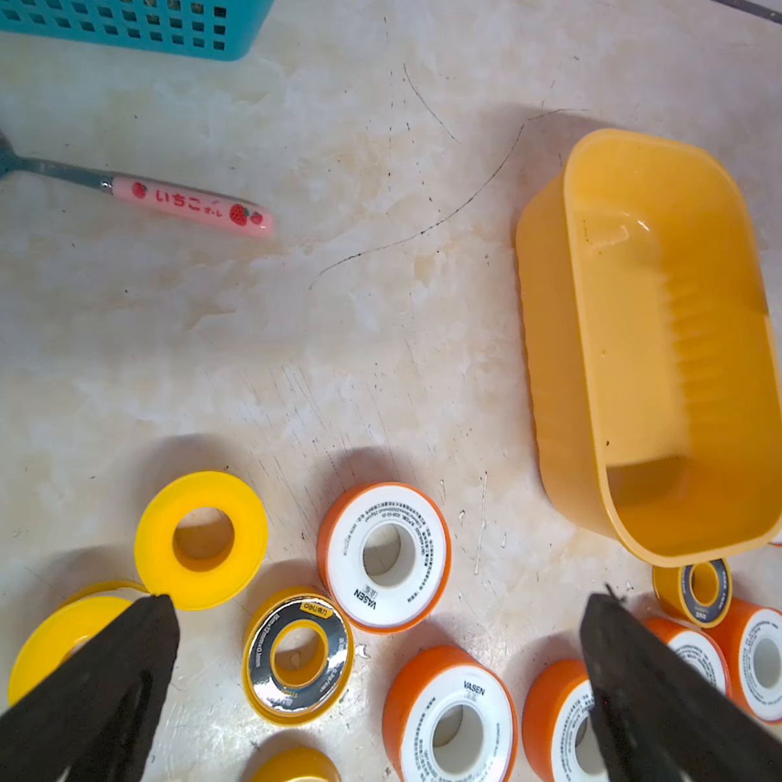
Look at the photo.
Question: Relative to where the hand is now, is the orange spool seen at (448,688) left or right?
Answer: Right.

Question: Estimate the left/right move needed to align the gripper with the plain yellow spool seen at (201,584). Measure in centimetres.
Answer: Left: 7.5 cm.

Question: Robot, how far forward along the gripper's axis is the orange spool seen at (448,688) from your fingertips? Measure in centimetres.
Answer: ~7.4 cm.

Question: How far does the hand have to reach forward to get level with the plain yellow spool seen at (201,584)? Measure in centimetres.
Answer: ~7.4 cm.

